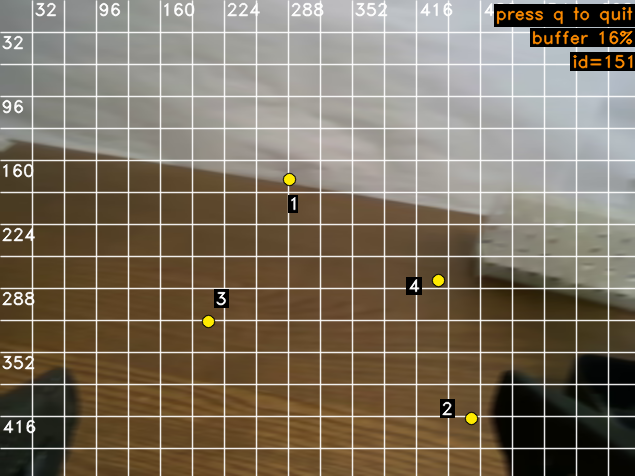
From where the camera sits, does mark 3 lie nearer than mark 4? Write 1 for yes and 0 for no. 1
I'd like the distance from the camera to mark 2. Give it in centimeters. 31.6
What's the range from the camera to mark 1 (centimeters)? 63.4
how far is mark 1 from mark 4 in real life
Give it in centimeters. 27.4
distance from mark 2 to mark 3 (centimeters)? 21.6
